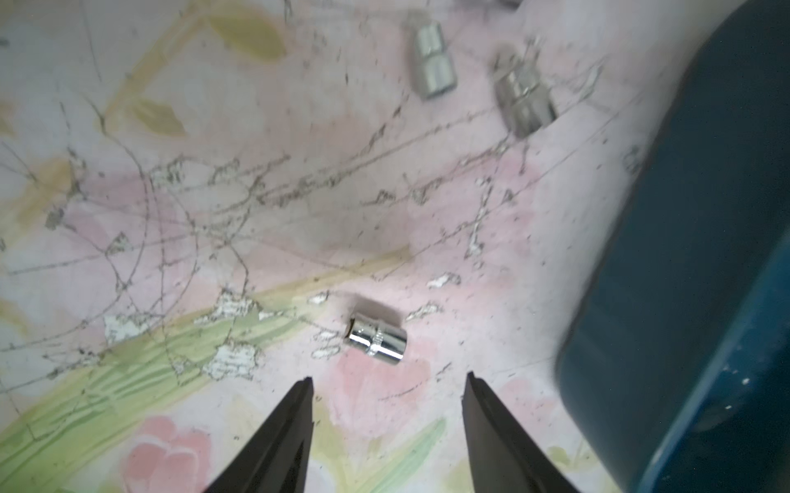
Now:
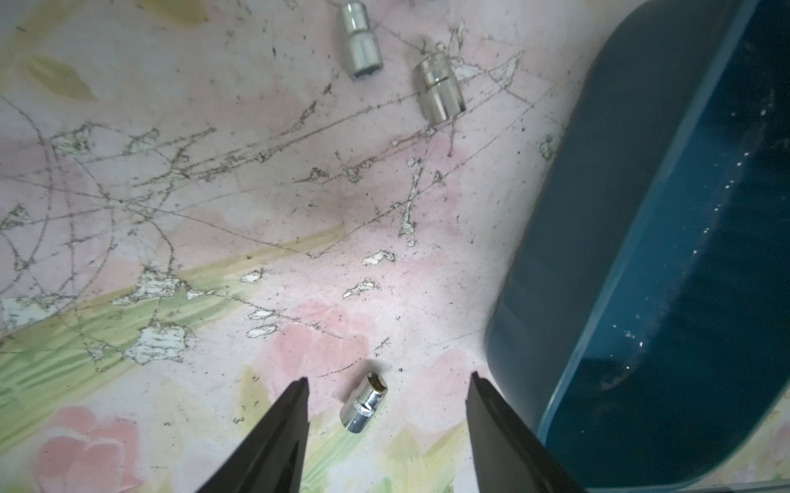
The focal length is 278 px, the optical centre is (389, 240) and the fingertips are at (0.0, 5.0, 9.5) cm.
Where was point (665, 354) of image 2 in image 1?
[772, 397]
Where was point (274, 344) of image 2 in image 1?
[337, 366]
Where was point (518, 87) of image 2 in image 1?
[599, 96]
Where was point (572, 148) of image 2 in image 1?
[662, 158]
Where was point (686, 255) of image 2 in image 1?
out of view
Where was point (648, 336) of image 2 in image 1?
[757, 372]
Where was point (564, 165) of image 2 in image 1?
[653, 178]
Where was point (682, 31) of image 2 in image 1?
out of view
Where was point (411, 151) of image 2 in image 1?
[480, 170]
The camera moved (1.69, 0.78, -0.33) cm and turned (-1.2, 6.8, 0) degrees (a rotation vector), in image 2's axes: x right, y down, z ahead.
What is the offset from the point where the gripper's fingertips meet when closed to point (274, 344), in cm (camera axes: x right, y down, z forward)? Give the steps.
Same point in image 1: (337, 366)
Lens distortion: small
Corrected for the turn = (337, 366) rotated by (1.2, -6.8, 0) degrees = (303, 363)
Disparity in x = 303 − 274 = 29 px
Pixels from centre = 303 − 389 = -86 px
Depth = (focal length × move right − pixels from centre × move ahead) ÷ disparity = (278 × 1.69 − (-86) × (-0.33)) ÷ 29 = (469.82 − 28.38) ÷ 29 = 441.44 ÷ 29 = 15.2 cm
Right of the camera ≈ -6.3 cm
Down from the camera ≈ 5.4 cm
Offset = (right, down, depth) − fingertips = (-6.3, 5.4, 15.2) − (0.0, 5.0, 9.5) = (-6.3, 0.4, 5.7) cm
Between the fingers? no
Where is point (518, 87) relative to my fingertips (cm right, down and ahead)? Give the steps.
Same point in image 1: (599, 96)
Lens distortion: small
Corrected for the turn = (599, 96) rotated by (1.2, -6.8, 0) degrees = (553, 100)
Disparity in x = 553 − 518 = 35 px
Pixels from centre = 553 − 389 = 164 px
Depth = (focal length × move right − pixels from centre × move ahead) ÷ disparity = (278 × 1.69 − 164 × (-0.33)) ÷ 35 = (469.82 − (-54.12)) ÷ 35 = 523.94 ÷ 35 = 15.0 cm
Right of the camera ≈ 7.0 cm
Down from the camera ≈ -7.8 cm
Offset = (right, down, depth) − fingertips = (7.0, -7.8, 15.0) − (0.0, 5.0, 9.5) = (7.0, -12.8, 5.5) cm
Between the fingers? no
